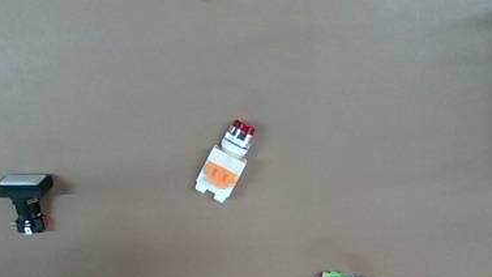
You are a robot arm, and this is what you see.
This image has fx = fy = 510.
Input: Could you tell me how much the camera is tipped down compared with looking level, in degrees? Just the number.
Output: 83
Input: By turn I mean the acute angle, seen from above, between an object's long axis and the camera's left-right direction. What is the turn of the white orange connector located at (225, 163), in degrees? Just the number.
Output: 63
